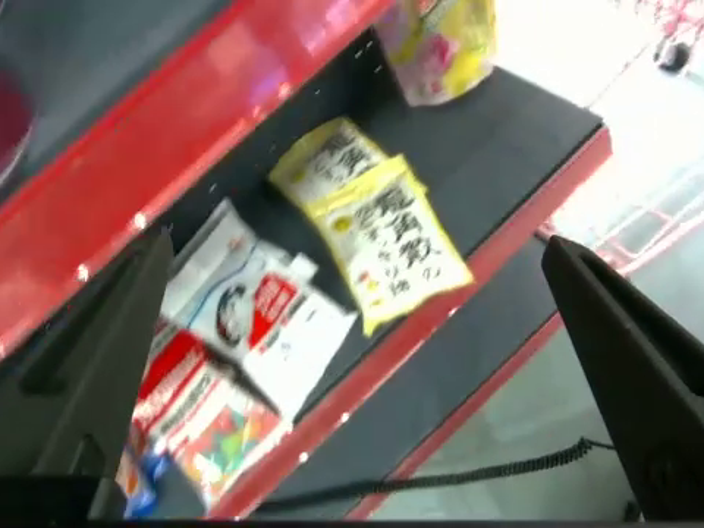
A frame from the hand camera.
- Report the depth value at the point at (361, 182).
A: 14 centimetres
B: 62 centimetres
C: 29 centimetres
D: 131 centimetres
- B
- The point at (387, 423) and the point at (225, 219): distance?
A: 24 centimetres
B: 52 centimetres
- B
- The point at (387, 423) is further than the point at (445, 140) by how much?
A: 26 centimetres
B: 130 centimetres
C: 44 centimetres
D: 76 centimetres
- A
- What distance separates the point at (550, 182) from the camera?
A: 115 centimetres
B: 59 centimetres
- B
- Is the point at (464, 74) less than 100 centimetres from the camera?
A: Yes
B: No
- A
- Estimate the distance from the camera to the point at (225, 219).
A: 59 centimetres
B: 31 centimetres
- A
